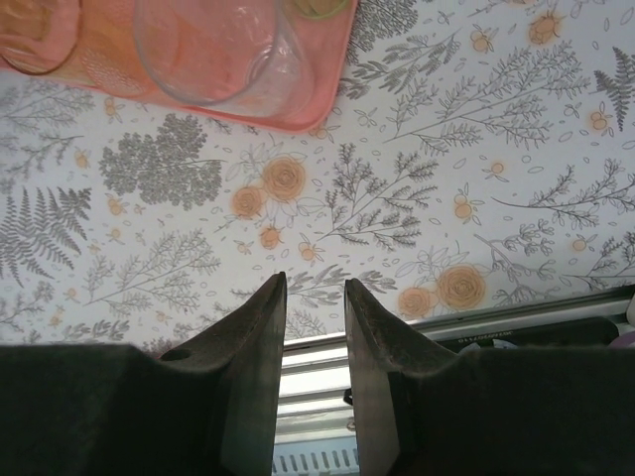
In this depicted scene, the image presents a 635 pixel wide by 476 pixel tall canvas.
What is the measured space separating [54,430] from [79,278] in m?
0.446

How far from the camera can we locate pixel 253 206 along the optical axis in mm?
360

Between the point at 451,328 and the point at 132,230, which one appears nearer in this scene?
the point at 451,328

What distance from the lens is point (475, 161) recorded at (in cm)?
31.7

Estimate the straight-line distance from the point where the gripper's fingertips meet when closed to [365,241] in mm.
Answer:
200

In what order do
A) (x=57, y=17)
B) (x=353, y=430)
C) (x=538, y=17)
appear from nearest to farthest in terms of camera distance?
(x=57, y=17), (x=538, y=17), (x=353, y=430)

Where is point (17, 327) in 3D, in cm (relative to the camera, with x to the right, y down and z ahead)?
(-34.2, 10.3, 43.7)

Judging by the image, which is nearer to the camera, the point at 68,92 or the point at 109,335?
the point at 68,92

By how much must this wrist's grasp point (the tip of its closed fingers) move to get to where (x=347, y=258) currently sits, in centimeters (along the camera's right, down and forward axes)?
(2.7, 0.0, 20.0)

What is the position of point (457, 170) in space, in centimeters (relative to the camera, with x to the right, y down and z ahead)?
(11.4, -5.5, 32.0)

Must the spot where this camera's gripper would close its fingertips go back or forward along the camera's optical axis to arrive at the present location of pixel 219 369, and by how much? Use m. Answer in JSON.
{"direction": "back", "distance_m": 0.088}

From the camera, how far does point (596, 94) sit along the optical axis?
29.3 centimetres

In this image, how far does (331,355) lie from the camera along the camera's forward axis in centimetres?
36.6

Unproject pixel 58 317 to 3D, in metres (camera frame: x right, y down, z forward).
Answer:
(-0.286, 0.089, 0.423)

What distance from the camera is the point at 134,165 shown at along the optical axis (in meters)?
0.379

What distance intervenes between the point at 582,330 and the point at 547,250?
70mm

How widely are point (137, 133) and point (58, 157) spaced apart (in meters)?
0.096

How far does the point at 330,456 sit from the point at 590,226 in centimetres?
31.1

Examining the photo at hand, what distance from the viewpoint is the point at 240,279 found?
373mm

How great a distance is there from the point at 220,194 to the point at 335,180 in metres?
0.110

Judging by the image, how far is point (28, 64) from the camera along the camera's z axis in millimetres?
281

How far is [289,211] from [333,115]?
93mm

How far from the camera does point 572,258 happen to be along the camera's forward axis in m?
0.312

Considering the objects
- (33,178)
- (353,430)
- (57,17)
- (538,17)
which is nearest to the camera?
(57,17)

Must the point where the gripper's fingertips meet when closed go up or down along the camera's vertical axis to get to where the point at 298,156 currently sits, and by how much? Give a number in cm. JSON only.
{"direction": "up", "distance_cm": 9.0}

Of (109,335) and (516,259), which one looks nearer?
(516,259)

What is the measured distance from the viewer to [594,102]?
294 millimetres
